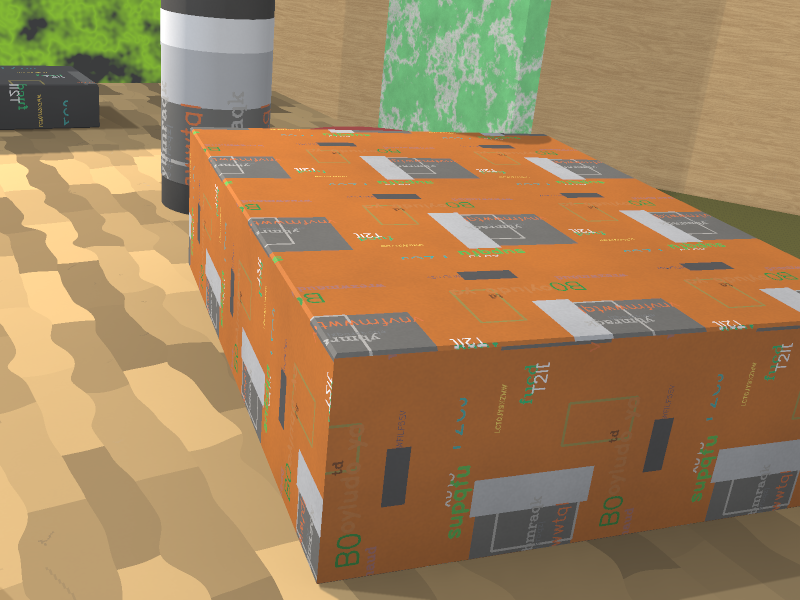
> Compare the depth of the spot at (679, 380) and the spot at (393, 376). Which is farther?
spot at (679, 380)
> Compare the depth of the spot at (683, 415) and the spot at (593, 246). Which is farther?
spot at (593, 246)
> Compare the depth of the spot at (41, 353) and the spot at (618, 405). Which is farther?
spot at (41, 353)
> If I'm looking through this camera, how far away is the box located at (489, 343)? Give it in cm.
19.9
